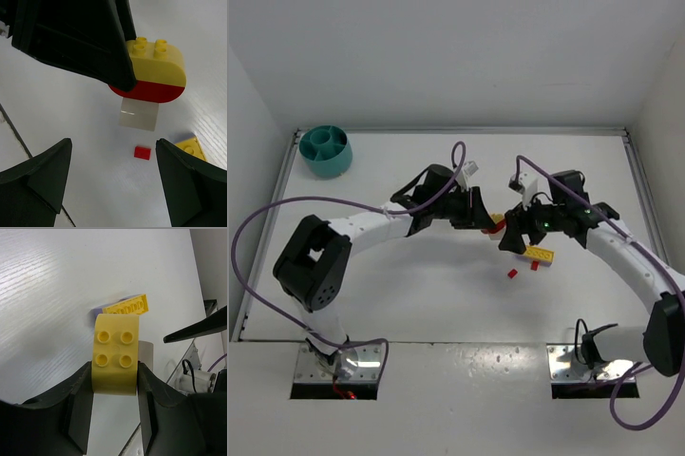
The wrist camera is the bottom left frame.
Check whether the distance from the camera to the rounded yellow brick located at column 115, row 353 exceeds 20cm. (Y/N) N.
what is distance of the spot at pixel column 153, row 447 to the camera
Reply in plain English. Around 7.4cm.
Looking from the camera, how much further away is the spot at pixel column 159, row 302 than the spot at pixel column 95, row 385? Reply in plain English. 27.1cm.
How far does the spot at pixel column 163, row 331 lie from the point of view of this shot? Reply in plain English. The spot at pixel column 163, row 331 sits about 42.2cm away.
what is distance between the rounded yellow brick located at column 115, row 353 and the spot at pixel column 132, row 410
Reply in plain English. Looks like 27.7cm.
